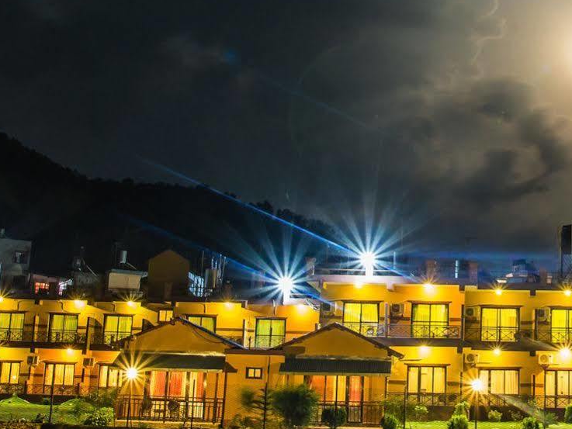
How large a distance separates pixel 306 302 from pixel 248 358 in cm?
647

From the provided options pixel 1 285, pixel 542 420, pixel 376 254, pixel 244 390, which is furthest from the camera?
pixel 1 285

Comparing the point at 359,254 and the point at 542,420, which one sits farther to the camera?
the point at 359,254

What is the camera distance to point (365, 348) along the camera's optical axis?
38.0 meters

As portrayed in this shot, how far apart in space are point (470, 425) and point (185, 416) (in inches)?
354

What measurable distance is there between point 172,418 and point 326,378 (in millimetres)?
6871

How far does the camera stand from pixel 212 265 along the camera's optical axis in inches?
2559

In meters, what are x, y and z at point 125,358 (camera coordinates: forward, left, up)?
(38.33, 5.56, -5.14)

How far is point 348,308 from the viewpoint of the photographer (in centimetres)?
4308

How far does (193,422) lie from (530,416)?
10.4m

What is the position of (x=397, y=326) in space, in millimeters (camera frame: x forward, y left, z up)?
(42215, -4649, -4649)

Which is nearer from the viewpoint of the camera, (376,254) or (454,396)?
(454,396)

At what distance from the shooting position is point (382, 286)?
4294cm

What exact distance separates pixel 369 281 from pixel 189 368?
956 cm

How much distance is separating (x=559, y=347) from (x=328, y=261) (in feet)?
42.0

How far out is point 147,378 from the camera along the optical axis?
3976 centimetres

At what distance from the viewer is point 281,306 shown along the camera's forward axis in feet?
147

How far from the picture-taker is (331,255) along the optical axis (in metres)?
54.7

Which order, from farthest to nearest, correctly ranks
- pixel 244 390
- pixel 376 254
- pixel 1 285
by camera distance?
pixel 1 285
pixel 376 254
pixel 244 390

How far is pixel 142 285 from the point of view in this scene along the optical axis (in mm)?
56725

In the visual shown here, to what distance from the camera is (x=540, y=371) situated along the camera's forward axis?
41.1m

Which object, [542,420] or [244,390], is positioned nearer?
[542,420]

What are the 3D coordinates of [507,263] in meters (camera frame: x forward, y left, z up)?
(47.89, -10.55, -2.41)
